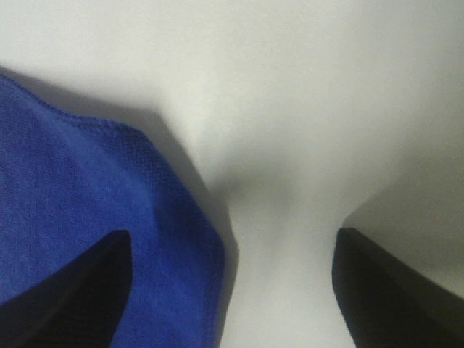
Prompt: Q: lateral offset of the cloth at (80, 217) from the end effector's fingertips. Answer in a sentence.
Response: Measured left/right from the fingertips, the cloth at (80, 217) sits 2.6 inches to the left.

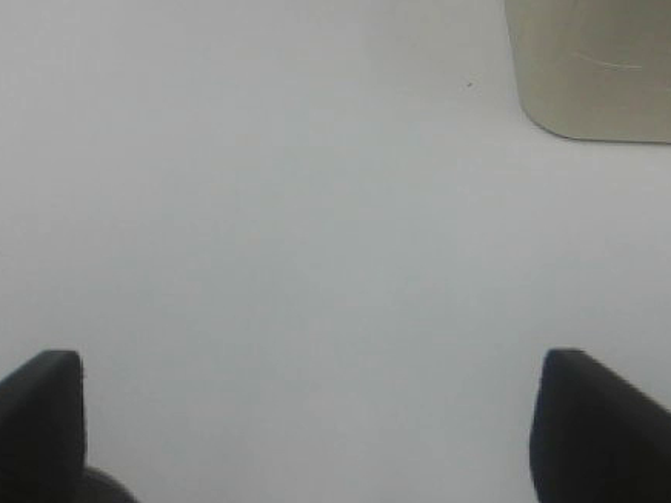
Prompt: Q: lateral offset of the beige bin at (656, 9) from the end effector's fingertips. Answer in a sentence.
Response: Measured left/right from the fingertips, the beige bin at (656, 9) sits 6.2 inches to the right.

